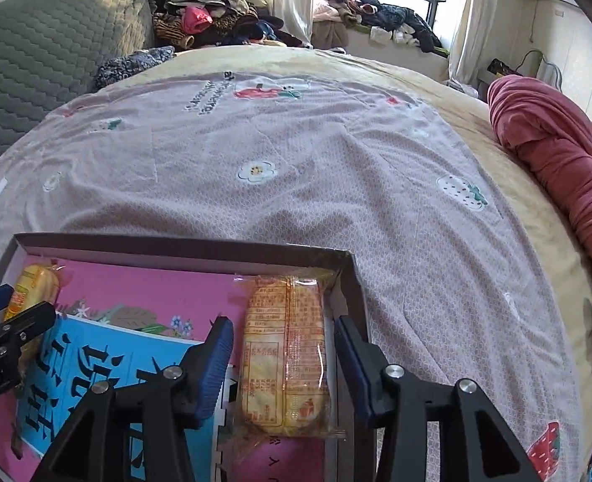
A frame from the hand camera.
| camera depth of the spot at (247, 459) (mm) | 94 |
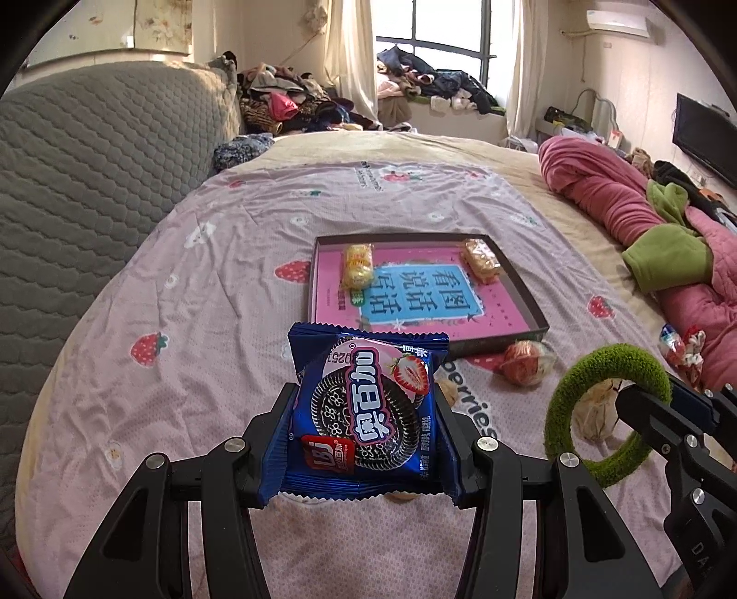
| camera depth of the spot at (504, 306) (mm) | 377 |
